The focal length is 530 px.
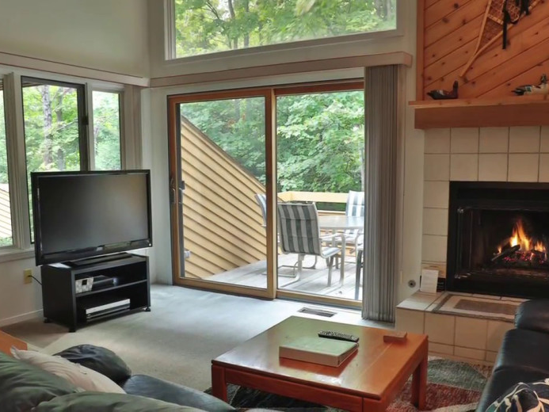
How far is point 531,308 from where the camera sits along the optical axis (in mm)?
2755

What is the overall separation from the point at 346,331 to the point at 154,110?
11.2 feet

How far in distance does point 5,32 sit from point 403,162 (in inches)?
123

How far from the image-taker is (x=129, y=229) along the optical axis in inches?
176

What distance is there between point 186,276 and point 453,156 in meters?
2.81

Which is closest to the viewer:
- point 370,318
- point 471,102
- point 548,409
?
point 548,409

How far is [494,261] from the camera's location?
3.75 metres

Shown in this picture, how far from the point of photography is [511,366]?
2.10m

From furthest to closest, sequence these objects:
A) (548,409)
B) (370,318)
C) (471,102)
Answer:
(370,318)
(471,102)
(548,409)

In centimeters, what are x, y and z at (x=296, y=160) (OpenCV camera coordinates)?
(19, -39, 458)

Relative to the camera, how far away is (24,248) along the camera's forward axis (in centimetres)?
417

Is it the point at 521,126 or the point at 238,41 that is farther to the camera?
the point at 238,41

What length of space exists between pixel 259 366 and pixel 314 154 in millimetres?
2598

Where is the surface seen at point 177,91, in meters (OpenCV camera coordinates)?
(-0.92, -1.08, 5.02)

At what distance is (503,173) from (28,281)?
11.9 ft

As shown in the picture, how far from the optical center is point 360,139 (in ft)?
14.0

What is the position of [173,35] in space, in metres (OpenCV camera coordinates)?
(-0.98, -1.64, 5.10)

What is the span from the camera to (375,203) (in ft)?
13.1

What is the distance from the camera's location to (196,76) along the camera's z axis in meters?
4.65

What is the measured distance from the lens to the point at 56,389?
1232 mm

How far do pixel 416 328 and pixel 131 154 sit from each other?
302 cm

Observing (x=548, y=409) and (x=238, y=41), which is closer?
(x=548, y=409)

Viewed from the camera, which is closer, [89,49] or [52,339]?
[52,339]
